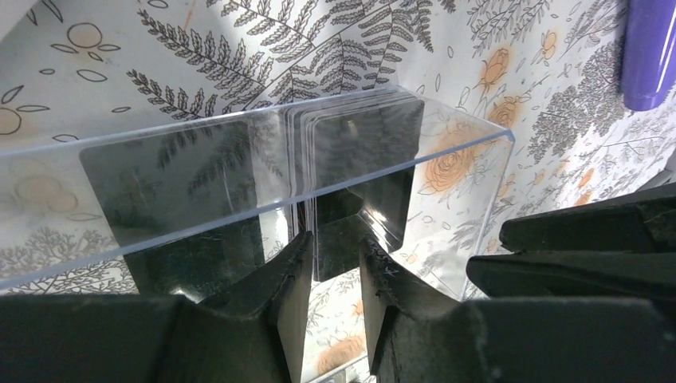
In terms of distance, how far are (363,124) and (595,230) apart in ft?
0.30

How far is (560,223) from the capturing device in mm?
130

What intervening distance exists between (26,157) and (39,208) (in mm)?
17

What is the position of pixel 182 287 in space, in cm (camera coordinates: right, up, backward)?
(-7.1, -4.2, -15.5)

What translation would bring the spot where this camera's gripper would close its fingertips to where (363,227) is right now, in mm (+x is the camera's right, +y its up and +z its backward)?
(14, 3, -21)

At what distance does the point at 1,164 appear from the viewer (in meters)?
0.10

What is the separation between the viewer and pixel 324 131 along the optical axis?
0.12 metres

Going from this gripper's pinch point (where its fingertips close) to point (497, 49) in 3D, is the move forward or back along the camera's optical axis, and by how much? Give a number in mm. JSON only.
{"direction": "forward", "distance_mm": 33}

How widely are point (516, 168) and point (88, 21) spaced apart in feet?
0.86

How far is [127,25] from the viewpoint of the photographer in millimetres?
99

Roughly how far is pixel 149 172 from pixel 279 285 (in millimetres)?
65

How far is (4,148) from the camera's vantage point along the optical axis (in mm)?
99

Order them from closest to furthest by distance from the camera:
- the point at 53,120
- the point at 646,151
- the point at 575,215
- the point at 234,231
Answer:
the point at 53,120, the point at 575,215, the point at 234,231, the point at 646,151

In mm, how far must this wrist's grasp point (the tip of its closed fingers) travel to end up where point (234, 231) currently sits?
46

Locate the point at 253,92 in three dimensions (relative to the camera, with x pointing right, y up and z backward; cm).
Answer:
(-3.2, 3.9, -12.8)

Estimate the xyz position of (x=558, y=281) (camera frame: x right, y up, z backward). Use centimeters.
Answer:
(6.7, -2.6, -10.4)

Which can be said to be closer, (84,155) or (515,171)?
(84,155)

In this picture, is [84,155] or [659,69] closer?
[84,155]

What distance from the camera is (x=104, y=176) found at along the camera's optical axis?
0.11m

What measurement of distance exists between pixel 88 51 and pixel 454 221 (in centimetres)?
22.7

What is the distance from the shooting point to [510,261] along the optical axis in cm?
12.1

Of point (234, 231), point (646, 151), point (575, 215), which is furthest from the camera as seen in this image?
point (646, 151)

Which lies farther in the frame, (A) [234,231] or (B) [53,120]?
(A) [234,231]

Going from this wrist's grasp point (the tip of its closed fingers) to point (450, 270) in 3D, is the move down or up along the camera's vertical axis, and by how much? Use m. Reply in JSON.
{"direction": "down", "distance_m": 0.044}

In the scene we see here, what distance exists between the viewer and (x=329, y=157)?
0.11 meters

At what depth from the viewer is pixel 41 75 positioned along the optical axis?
3.75 inches
